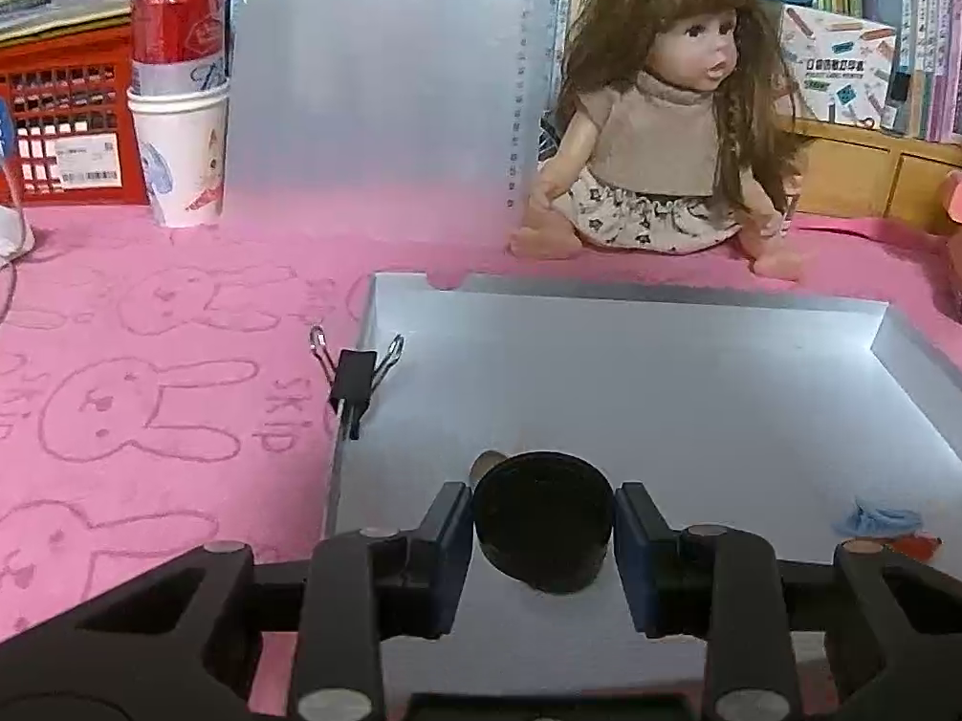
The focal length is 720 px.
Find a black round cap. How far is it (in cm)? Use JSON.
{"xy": [542, 520], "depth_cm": 16.1}
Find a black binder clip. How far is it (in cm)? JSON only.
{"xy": [356, 377], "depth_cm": 27.1}
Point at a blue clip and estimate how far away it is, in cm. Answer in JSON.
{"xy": [877, 520], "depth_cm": 26.5}
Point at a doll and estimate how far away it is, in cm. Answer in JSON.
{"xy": [666, 109], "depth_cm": 47.7}
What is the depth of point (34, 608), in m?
0.186
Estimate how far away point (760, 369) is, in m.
0.372
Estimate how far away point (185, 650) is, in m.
0.064
